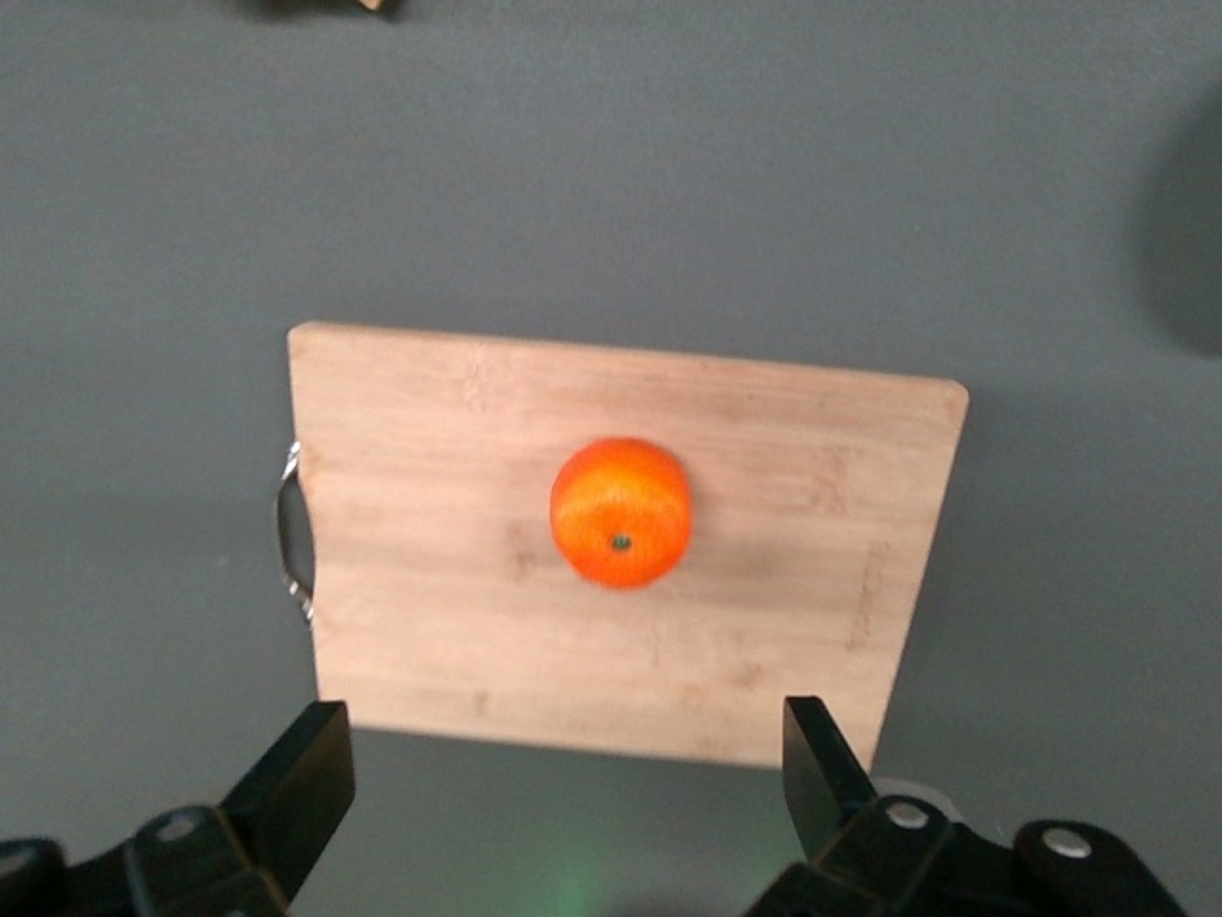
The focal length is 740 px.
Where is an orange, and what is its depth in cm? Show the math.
Pixel: (621, 495)
Opposite edges: (620, 438), (620, 587)
Size in pixels = 587 - 438 = 149 px
Actual size ~ 7.1 cm
Distance = focal length * actual size / size in pixels = 740 * 7.1 / 149 = 35.3 cm
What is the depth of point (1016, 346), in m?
0.358
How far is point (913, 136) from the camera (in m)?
0.327
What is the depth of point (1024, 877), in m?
0.096
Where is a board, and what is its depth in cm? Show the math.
Pixel: (455, 625)
Opposite edges: (312, 523), (921, 578)
Size in pixels = sqrt((921 - 312)**2 + (578 - 523)**2) = 611 px
Actual size ~ 32.6 cm
Distance = focal length * actual size / size in pixels = 740 * 32.6 / 611 = 39.5 cm
